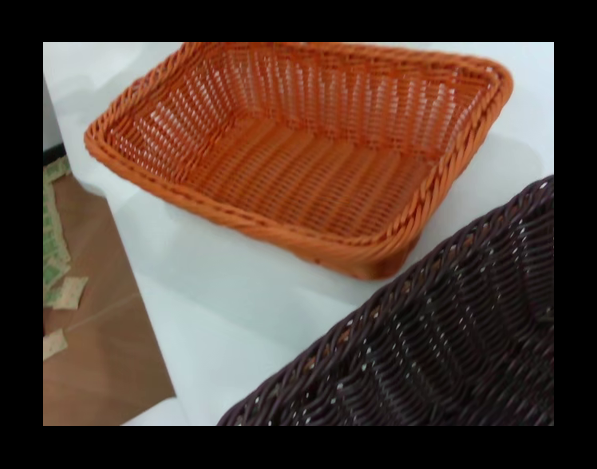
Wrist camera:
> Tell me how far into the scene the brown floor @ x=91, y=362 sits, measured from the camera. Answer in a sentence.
I'd estimate 126.7cm.
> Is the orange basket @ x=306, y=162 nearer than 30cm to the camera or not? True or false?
false
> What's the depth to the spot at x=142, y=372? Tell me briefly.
121.6cm or so.
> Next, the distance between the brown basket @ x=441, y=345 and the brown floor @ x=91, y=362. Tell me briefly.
Estimated: 120.5cm.
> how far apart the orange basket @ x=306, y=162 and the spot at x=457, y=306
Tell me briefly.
Roughly 22.0cm.
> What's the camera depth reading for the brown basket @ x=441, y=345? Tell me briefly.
Estimated at 27.3cm.
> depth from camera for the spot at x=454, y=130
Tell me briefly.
39.0cm or so.
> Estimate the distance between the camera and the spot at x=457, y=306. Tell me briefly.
Maybe 26.9cm.
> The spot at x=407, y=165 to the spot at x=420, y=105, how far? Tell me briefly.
roughly 5.1cm
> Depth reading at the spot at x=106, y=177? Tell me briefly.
Roughly 50.3cm.
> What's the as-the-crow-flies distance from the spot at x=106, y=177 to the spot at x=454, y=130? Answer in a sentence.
I get 34.4cm.
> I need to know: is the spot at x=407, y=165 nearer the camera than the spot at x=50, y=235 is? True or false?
true
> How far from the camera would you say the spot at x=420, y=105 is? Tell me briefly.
Somewhere near 39.9cm.
